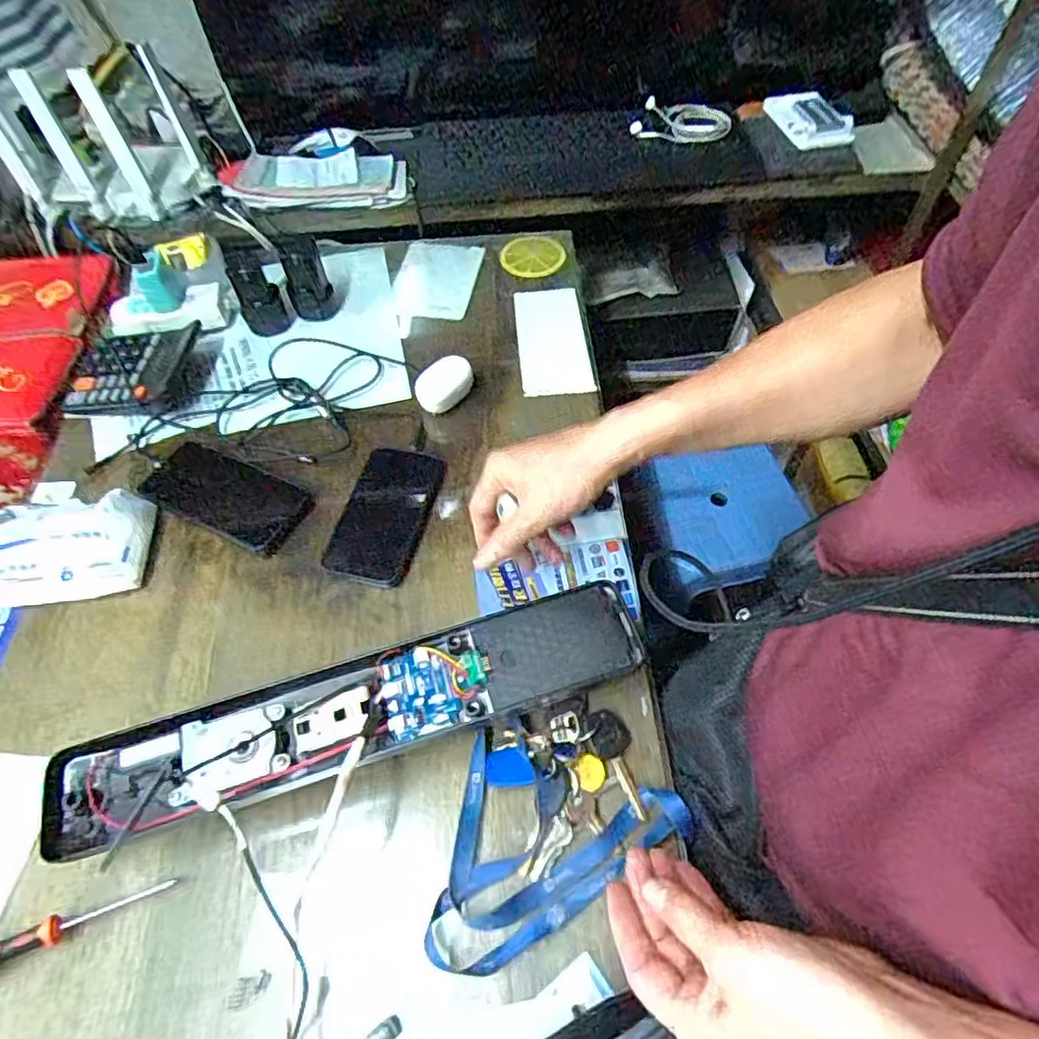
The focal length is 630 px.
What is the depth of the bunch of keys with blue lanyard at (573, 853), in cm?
44.1
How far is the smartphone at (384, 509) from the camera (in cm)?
58.9
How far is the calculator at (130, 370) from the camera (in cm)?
69.6
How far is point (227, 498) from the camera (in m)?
0.607
